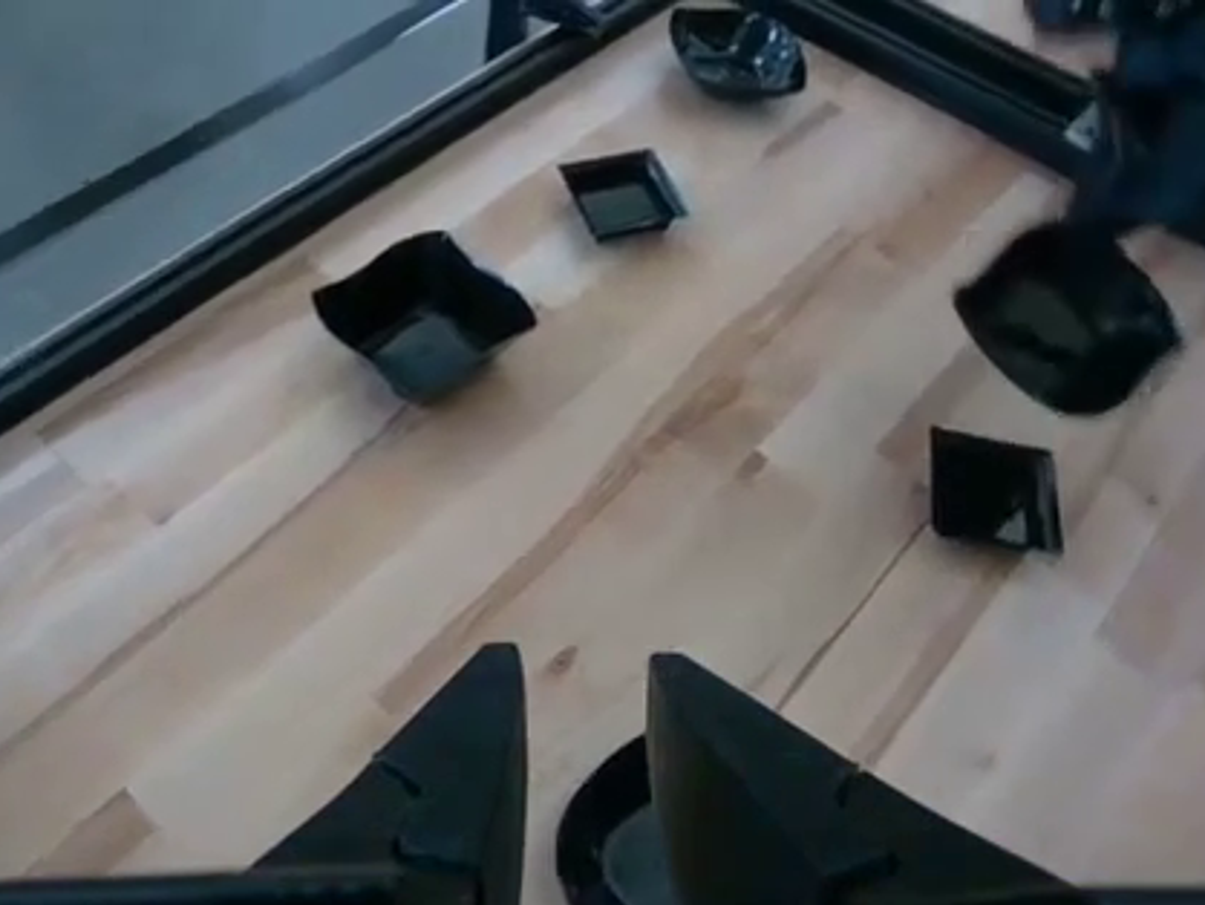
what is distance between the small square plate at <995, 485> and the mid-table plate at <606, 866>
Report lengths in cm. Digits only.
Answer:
26.6
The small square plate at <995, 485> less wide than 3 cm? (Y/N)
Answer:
N
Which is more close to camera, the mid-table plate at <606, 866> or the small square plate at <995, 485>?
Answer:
mid-table plate
